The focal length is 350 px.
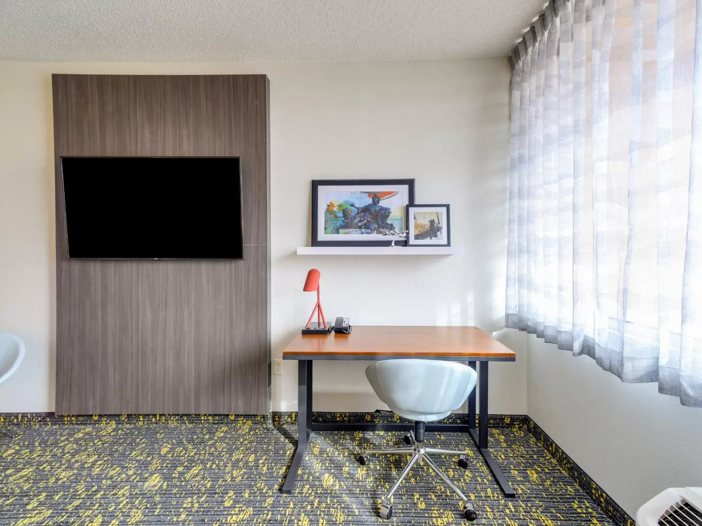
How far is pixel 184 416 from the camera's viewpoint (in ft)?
8.97

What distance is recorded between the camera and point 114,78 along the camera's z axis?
8.84ft

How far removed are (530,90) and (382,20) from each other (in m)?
1.08

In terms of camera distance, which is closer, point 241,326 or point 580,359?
point 580,359

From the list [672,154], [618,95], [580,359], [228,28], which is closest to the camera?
[672,154]

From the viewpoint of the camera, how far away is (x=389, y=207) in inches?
106

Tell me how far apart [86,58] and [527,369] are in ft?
13.5

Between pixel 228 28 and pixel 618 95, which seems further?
pixel 228 28

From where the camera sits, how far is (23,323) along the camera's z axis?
280cm

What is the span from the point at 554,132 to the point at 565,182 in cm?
35

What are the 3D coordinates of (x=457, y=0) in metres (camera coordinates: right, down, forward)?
(0.63, -1.55, 2.06)

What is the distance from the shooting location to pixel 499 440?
247 cm

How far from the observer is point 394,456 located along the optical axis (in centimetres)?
226

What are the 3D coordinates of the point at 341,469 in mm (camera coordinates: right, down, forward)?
(-53, 1241, 2122)

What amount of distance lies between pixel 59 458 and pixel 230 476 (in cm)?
117

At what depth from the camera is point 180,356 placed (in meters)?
2.71

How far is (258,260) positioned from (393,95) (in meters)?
1.64

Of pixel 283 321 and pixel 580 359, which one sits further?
pixel 283 321

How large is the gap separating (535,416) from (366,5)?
9.69 ft

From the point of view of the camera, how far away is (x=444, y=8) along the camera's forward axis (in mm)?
2129

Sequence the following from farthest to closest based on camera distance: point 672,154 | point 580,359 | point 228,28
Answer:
point 228,28 > point 580,359 > point 672,154

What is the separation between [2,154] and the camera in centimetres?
278

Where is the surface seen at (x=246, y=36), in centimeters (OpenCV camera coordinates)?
(-71, -155, 244)
